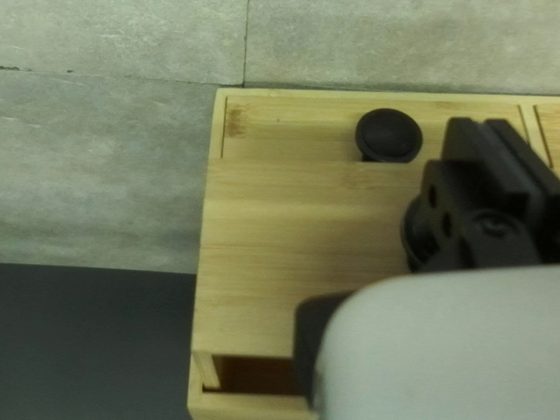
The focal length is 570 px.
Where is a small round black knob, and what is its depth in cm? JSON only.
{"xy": [388, 134], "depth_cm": 27.0}
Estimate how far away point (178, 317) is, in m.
0.570
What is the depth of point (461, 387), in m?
0.067
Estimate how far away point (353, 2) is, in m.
0.262
